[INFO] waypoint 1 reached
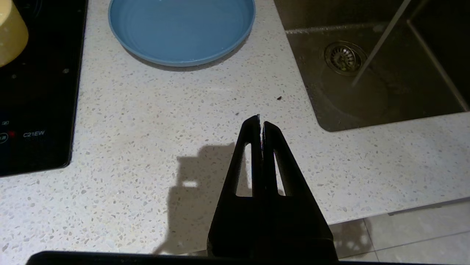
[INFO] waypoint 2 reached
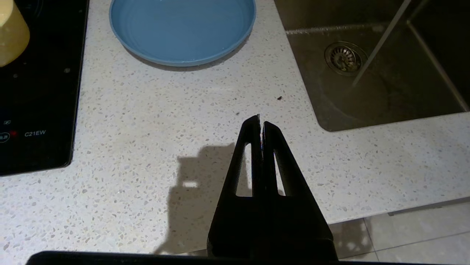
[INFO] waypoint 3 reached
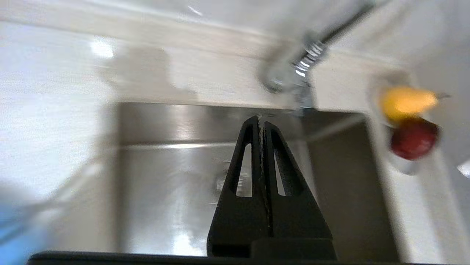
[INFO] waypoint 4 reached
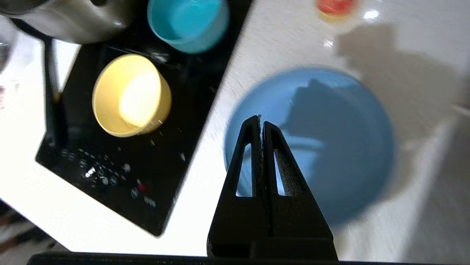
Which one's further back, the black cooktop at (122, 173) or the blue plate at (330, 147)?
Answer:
the black cooktop
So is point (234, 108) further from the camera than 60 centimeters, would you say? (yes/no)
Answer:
no
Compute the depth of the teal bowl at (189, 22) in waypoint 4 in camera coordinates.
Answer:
37.4 centimeters
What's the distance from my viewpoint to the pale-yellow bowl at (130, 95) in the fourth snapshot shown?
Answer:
38.6 centimeters
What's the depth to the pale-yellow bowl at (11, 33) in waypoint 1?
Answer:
29.0 centimeters
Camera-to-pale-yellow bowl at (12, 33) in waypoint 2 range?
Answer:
29.1 centimeters
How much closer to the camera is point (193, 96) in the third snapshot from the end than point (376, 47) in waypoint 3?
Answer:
16.3 centimeters
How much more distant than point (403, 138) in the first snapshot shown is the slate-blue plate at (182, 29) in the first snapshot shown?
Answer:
4.7 centimeters
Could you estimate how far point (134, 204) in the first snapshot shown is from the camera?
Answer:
24.8 centimeters
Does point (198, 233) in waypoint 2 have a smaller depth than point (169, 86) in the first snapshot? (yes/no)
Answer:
yes
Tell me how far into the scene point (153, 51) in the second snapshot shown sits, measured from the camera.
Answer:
32.1 centimeters
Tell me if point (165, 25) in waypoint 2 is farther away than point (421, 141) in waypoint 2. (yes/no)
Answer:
yes
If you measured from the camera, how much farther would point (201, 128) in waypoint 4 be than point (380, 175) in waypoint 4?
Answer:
7.6 centimeters
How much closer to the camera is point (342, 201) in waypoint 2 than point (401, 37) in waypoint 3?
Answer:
18.5 centimeters
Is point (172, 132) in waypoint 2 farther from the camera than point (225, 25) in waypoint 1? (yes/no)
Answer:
no
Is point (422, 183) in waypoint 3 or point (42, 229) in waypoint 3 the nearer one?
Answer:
point (42, 229) in waypoint 3
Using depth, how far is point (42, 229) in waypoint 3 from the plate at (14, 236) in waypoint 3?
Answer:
2.0 centimeters
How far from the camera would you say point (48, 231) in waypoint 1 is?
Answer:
23.4 centimeters
